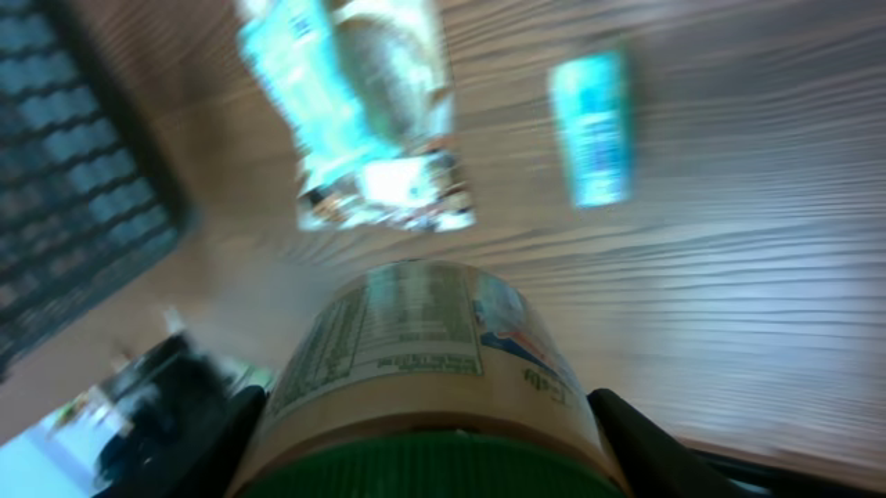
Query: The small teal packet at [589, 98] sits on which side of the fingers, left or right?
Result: Right, I think.
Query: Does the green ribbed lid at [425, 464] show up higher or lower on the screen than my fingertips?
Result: The green ribbed lid at [425, 464] is lower in the image.
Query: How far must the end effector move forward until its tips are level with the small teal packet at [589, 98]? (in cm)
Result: The small teal packet at [589, 98] is 14.9 cm ahead.
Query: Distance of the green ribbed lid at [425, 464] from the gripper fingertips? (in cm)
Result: I'd put it at 4.0 cm.
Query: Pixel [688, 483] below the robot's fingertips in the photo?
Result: Yes.
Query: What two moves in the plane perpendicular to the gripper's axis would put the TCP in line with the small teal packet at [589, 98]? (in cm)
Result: To center the small teal packet at [589, 98] on the tool axis, the gripper moves 7.0 cm to the right and 4.7 cm up.
